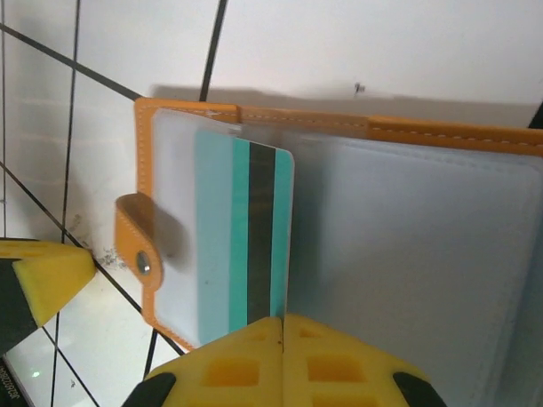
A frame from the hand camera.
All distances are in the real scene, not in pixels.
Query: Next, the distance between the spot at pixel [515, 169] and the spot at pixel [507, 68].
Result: As the crow flies, the spot at pixel [515, 169] to the spot at pixel [507, 68] is 24 mm.
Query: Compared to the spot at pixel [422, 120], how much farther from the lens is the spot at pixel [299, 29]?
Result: Depth-wise, the spot at pixel [299, 29] exceeds the spot at pixel [422, 120] by 23 mm.
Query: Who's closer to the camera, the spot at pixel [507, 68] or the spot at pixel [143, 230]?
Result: Out of the spot at pixel [507, 68] and the spot at pixel [143, 230], closest to the camera is the spot at pixel [507, 68].
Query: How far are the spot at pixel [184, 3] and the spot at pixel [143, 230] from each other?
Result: A straight line from the spot at pixel [184, 3] to the spot at pixel [143, 230] would be 86 mm long.
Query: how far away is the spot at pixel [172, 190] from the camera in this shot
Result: The z-distance from the camera to the spot at pixel [172, 190] is 124 mm.
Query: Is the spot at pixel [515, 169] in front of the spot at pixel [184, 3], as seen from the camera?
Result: Yes.
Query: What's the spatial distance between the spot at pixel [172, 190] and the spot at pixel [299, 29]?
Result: The spot at pixel [172, 190] and the spot at pixel [299, 29] are 67 mm apart.
